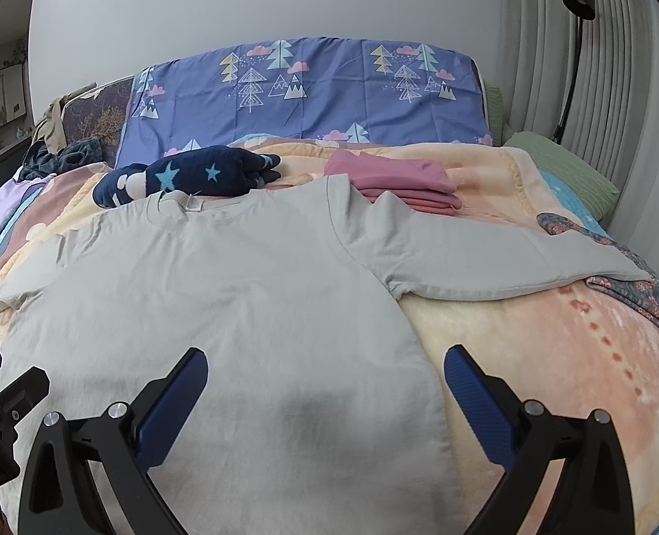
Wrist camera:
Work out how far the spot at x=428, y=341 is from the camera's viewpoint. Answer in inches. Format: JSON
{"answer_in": 7.8}
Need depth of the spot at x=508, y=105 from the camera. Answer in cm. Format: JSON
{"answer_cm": 104.9}
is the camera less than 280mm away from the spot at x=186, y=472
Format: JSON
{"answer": true}
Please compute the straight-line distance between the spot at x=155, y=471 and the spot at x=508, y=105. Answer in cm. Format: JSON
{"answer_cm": 166.4}
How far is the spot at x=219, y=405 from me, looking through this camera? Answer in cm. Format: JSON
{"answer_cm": 16.0}
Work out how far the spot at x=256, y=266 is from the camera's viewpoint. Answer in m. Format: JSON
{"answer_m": 0.270}
